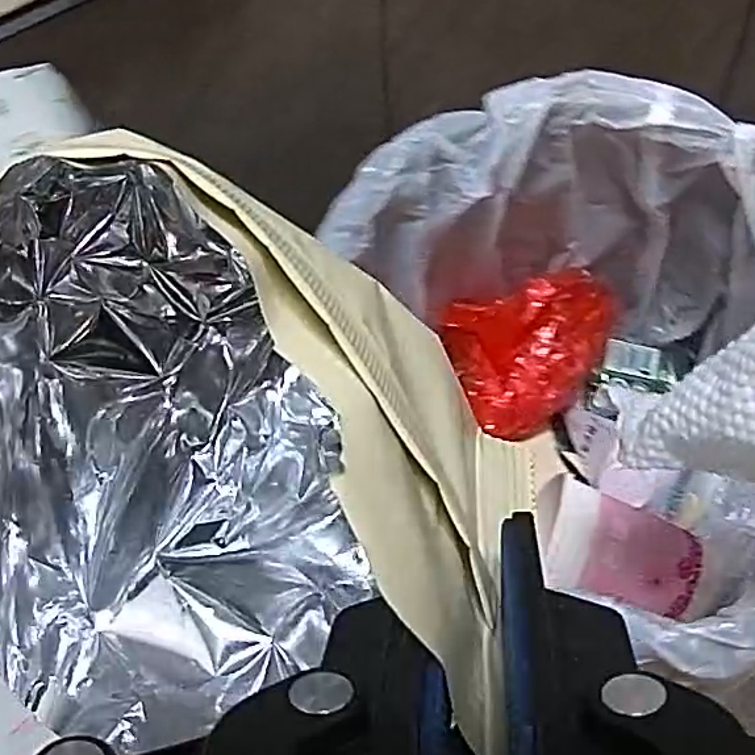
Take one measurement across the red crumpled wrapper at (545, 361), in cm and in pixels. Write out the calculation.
Physical size ~ 6.5 cm
Edge pixels: (513, 287), (566, 408)
Size in the image = sqrt((566 - 513)**2 + (408 - 287)**2) = 132 px
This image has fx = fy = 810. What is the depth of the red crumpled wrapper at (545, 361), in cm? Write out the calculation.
Depth = focal length * physical size / size in the image = 810 * 6.5 / 132 = 39.9 cm
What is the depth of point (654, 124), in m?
0.353
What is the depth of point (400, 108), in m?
0.674
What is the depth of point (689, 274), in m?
0.424
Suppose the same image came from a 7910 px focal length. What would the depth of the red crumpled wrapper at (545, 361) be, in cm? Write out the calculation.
Depth = focal length * physical size / size in the image = 7910 * 6.5 / 132 = 389.5 cm
